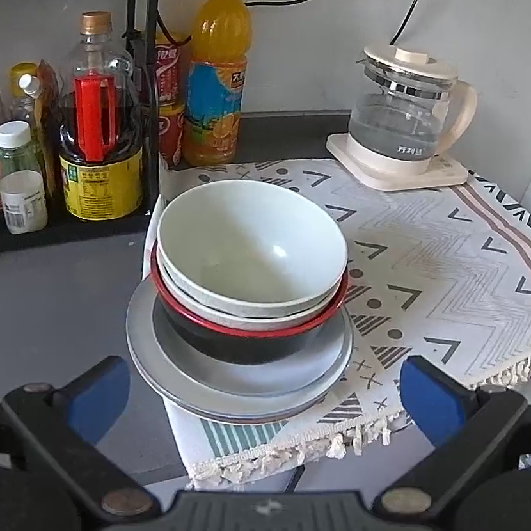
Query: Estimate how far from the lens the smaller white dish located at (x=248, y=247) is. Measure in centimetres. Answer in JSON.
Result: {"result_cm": 45.2}
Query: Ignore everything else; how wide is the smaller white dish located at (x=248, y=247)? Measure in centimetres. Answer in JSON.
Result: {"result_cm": 15.5}
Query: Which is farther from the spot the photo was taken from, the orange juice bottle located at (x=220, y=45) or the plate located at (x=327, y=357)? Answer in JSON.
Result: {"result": "orange juice bottle"}
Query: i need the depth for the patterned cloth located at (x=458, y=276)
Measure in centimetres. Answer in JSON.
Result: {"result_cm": 60.3}
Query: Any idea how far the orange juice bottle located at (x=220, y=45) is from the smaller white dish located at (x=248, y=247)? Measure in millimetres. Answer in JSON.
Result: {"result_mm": 317}
